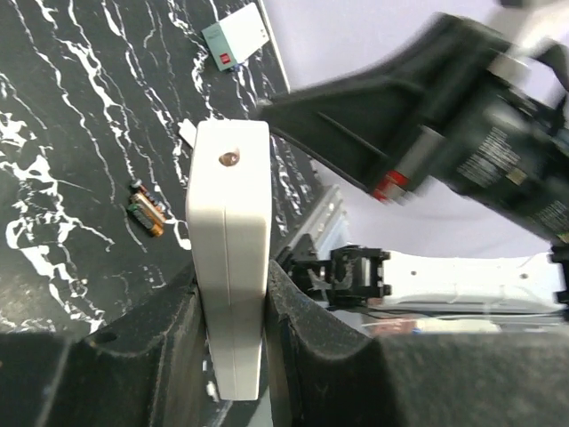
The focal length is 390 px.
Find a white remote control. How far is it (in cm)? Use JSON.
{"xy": [230, 240], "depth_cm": 8.9}
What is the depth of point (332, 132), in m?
0.228
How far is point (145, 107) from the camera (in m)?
0.397
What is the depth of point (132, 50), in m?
0.392
